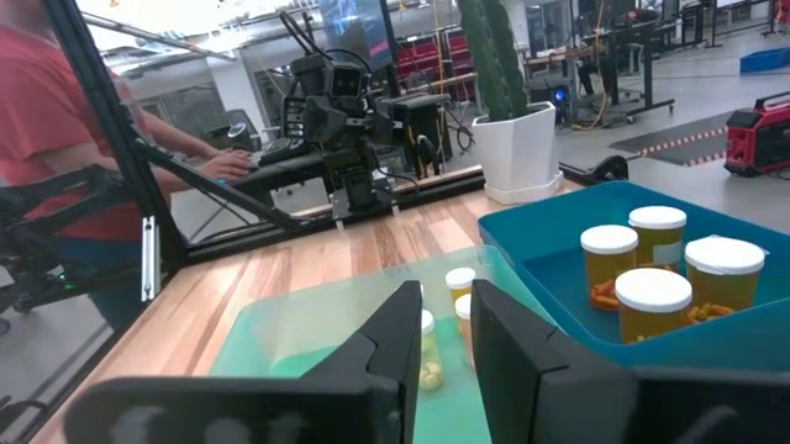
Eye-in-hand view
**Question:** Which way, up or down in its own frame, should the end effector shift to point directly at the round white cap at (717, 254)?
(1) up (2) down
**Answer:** 2

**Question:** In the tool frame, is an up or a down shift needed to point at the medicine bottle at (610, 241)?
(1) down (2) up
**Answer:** 1

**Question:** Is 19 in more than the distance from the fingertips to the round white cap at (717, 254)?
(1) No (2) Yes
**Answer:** 2

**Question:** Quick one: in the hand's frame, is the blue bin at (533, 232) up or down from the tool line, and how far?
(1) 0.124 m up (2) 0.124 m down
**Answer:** 2

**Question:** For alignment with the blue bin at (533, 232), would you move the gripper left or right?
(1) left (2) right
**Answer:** 2

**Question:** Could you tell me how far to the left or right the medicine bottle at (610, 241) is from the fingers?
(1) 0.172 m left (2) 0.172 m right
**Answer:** 2

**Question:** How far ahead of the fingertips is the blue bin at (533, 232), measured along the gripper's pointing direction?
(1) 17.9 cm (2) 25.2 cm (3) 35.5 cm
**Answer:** 3

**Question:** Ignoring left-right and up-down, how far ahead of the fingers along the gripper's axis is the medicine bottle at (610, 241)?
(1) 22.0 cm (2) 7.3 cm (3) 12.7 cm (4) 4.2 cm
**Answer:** 1

